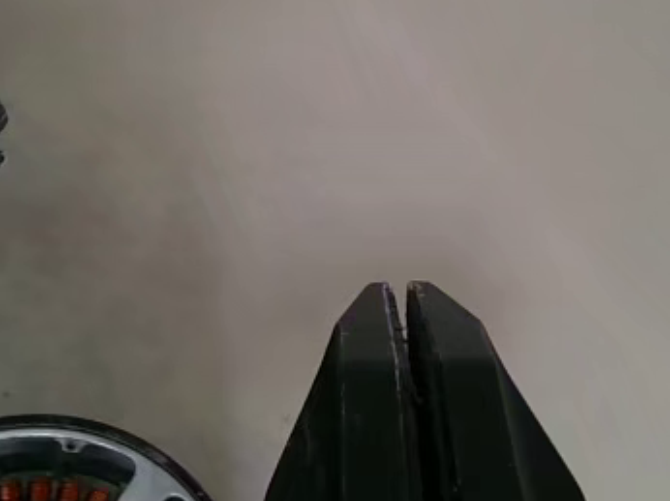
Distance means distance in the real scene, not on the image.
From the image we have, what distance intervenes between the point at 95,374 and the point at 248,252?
6.4cm

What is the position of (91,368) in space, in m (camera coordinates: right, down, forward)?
(-0.063, 0.031, 0.199)

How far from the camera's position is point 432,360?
8.1 cm

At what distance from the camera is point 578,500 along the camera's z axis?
71 mm

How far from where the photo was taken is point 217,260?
0.236m

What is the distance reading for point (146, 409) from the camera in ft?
0.652

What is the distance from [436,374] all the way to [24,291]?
6.15 inches

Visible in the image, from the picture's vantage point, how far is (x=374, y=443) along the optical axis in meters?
0.071

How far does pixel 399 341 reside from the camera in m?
0.088

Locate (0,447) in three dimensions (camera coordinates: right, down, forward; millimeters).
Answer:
(-65, 38, 148)

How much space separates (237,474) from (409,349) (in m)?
0.123

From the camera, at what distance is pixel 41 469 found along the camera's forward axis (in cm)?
15.2

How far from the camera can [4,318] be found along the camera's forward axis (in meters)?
0.197

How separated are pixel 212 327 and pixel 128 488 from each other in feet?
0.261

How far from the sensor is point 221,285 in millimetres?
231

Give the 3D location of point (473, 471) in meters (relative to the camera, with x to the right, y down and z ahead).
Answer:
(0.012, 0.019, 0.069)

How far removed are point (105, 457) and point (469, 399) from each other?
0.100m
